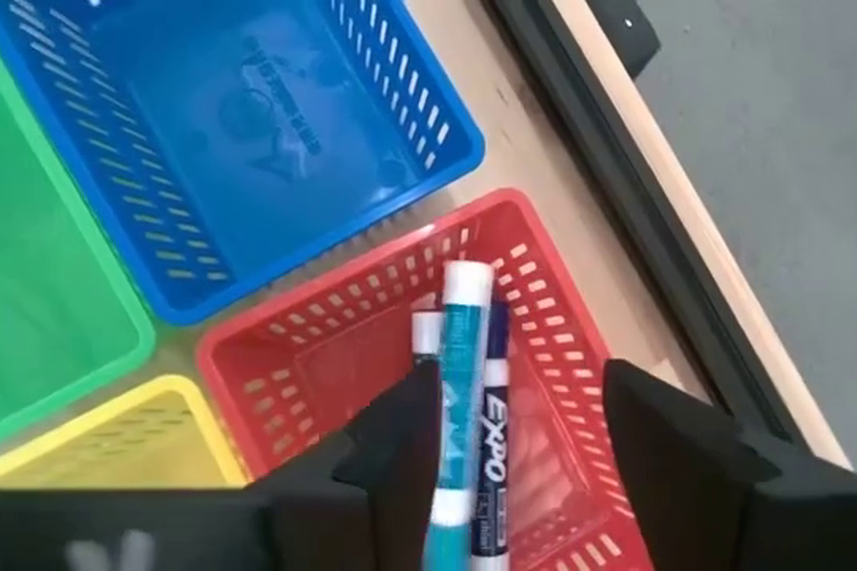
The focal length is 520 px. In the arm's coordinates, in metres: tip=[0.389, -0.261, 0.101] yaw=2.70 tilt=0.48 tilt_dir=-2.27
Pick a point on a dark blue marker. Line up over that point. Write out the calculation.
Dark blue marker: at (494, 416)
Going straight down, the gripper lands at: (471, 360)
Gap right in the picture ≈ 0.010 m
Gap up in the picture ≈ -0.022 m
Picture right, in the arm's axes = (cos(yaw), sin(yaw)) = (cos(2.70), sin(2.70)) = (-0.904, 0.427)
Picture up, in the arm's axes = (-sin(yaw), cos(yaw)) = (-0.427, -0.904)
Move = gap right × picture right + gap up × picture up = 0.010 × (-0.904, 0.427) + (-0.022) × (-0.427, -0.904) = (0.000, 0.024) m
Target = tip + move = (0.389, -0.261) + (0.000, 0.024) = (0.389, -0.237) m
Length of the move = √(0.000² + 0.024²) = 0.024 m
Lined up before moving (within 0.02 m)? 0.024 ≥ 0.02, so no
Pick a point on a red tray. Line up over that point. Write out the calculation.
Red tray: at (359, 357)
Going straight down, the gripper lands at: (471, 360)
Gap right in the picture ≈ -0.042 m
Gap up in the picture ≈ 0.000 m
Picture right, in the arm's axes = (cos(yaw), sin(yaw)) = (cos(2.70), sin(2.70)) = (-0.904, 0.427)
Picture up, in the arm's axes = (-sin(yaw), cos(yaw)) = (-0.427, -0.904)
Move = gap right × picture right + gap up × picture up = -0.042 × (-0.904, 0.427) + 0.000 × (-0.427, -0.904) = (0.038, -0.018) m
Target = tip + move = (0.389, -0.261) + (0.038, -0.018) = (0.427, -0.279) m
Length of the move = √(0.038² + (-0.018)²) = 0.042 m
Lined up before moving (within 0.02 m)? 0.042 ≥ 0.02, so no
